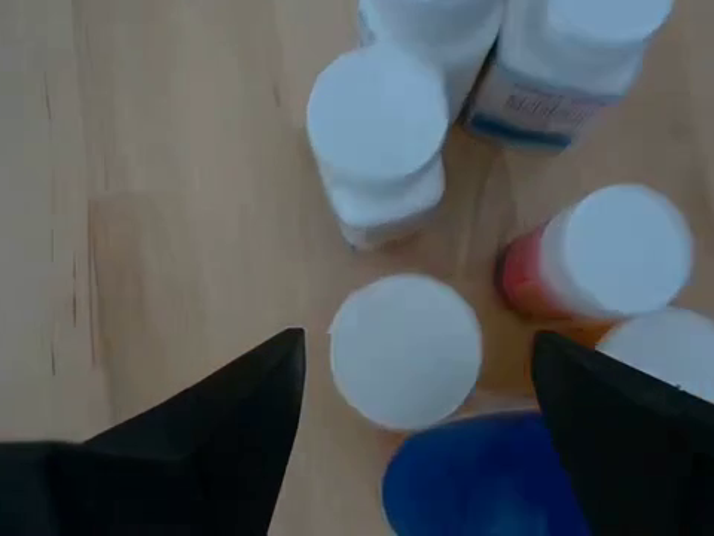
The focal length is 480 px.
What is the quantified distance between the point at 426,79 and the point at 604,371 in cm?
9.2

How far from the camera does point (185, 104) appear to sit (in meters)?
0.22

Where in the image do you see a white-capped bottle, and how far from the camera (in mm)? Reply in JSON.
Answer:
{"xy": [406, 353], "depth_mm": 139}

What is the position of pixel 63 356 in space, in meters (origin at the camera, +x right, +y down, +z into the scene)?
(-0.123, 0.037, 0.208)

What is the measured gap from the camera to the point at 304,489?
0.652 feet

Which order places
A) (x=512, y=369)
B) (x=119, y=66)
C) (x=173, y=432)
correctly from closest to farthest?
1. (x=173, y=432)
2. (x=512, y=369)
3. (x=119, y=66)

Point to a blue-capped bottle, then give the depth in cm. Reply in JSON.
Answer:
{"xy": [485, 475], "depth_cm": 12.0}

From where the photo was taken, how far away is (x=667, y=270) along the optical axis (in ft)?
0.43

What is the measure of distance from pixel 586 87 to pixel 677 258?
6.5 centimetres

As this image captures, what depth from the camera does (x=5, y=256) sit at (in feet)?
0.70

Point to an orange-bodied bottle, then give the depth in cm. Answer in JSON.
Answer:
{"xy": [597, 258], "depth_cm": 13.2}

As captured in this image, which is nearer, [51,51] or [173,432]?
[173,432]

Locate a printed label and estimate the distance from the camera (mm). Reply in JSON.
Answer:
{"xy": [542, 109], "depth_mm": 177}

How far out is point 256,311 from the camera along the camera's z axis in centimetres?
21.0

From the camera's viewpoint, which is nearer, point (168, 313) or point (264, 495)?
point (264, 495)

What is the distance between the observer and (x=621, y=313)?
13.2 centimetres

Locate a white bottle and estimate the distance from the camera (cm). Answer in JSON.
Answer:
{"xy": [378, 137], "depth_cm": 13.1}

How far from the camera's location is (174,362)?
0.21 meters

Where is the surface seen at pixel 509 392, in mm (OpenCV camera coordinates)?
(66, 53, 203)

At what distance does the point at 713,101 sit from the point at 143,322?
0.28 m

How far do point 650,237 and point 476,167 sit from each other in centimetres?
9.7

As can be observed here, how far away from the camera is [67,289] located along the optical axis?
212 mm
